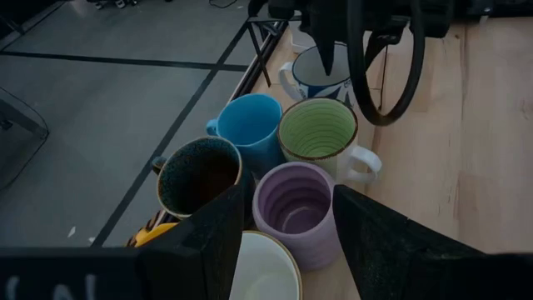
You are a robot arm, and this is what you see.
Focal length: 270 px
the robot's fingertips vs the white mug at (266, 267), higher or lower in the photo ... higher
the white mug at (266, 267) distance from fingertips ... 14 centimeters
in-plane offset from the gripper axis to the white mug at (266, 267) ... 1 centimeter to the left, 11 centimeters down
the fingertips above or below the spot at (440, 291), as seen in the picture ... above
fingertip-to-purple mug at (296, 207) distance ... 21 centimeters
